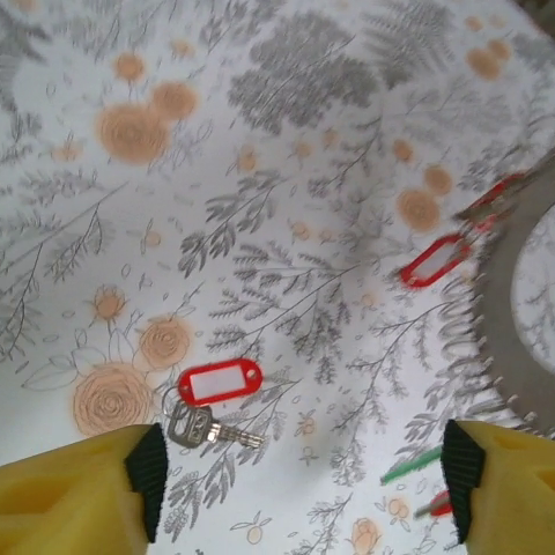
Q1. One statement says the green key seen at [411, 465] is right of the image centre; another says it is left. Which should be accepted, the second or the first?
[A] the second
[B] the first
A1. B

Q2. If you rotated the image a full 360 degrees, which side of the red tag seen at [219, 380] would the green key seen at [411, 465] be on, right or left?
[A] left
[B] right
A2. B

